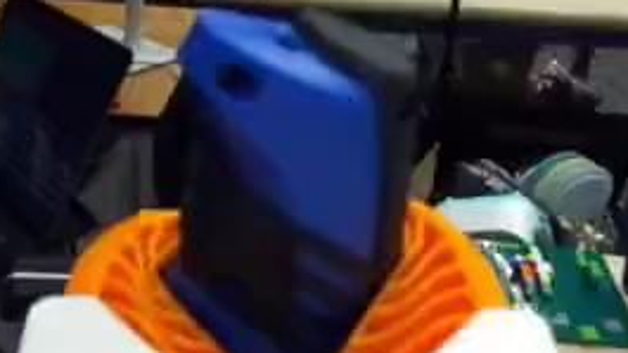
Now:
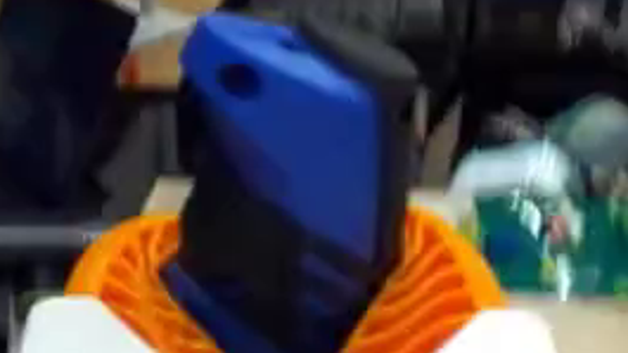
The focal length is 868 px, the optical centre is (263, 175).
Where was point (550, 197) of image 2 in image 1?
[521, 245]
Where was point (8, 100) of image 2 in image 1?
out of view
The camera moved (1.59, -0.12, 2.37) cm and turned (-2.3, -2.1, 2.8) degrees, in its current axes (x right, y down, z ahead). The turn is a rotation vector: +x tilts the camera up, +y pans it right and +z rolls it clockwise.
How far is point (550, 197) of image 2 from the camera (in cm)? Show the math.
In image 1: (521, 245)
Lens distortion: small
Corrected for the turn = (521, 245) rotated by (2.3, 2.1, -2.8) degrees = (558, 197)
Shift in x = 558 - 550 = 8 px, too small to triangulate
Depth ≈ 89.7 cm
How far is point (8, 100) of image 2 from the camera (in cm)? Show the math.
In image 1: out of view, so can't triangulate
Depth ≈ 100.1 cm
